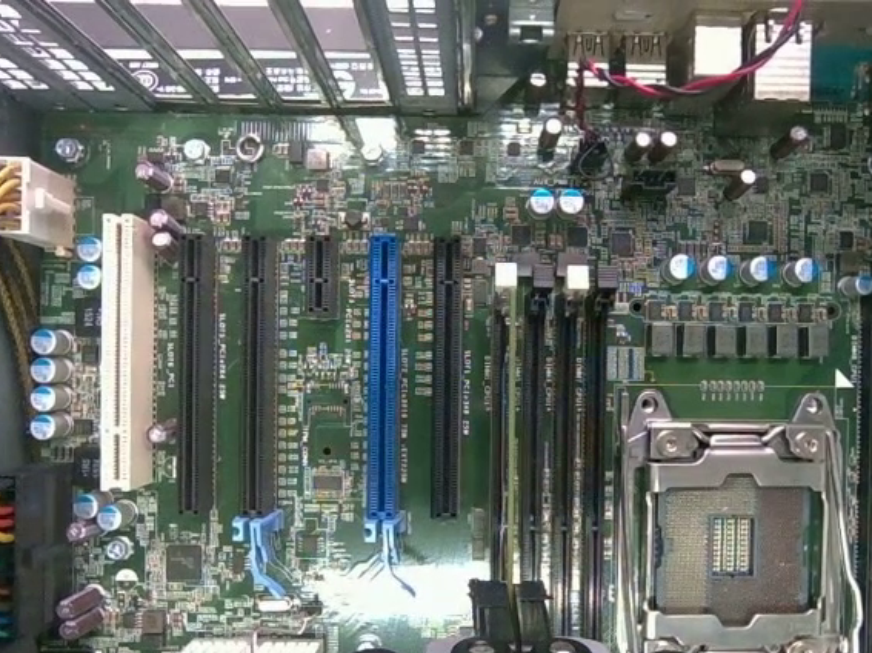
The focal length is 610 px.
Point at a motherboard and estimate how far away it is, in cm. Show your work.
Position in the image: (394, 369)
Edge pixels: (48, 425), (857, 414)
Apparent size = √((857 - 48)² + (425 - 414)²) = 809 px
Real size ≈ 26.8 cm
Depth = focal length · real size / apparent size = 610 · 26.8 / 809 = 20.2 cm
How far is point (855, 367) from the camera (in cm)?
20.5
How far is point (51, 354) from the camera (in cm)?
19.4
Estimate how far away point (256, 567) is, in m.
0.187
